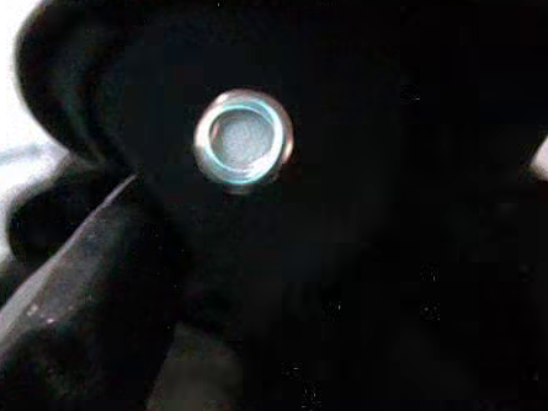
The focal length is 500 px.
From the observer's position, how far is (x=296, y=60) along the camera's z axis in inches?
2.74

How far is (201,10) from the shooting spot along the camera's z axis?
0.226 feet

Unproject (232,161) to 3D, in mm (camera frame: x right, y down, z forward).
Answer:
(-6, -6, 72)

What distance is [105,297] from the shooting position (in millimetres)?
65

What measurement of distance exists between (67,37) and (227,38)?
2.6 cm

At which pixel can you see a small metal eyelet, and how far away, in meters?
(244, 138), 0.072 meters

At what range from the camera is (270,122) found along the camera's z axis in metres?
0.07

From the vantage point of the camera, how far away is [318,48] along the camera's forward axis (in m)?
0.07

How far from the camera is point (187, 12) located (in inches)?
2.76

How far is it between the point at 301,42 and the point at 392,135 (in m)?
0.02

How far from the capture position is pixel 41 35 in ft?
0.25

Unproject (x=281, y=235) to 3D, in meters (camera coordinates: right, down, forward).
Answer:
(0.001, 0.004, 0.076)

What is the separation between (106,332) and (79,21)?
1.74 inches

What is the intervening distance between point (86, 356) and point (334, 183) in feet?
0.13

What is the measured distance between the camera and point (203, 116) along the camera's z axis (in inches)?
2.91
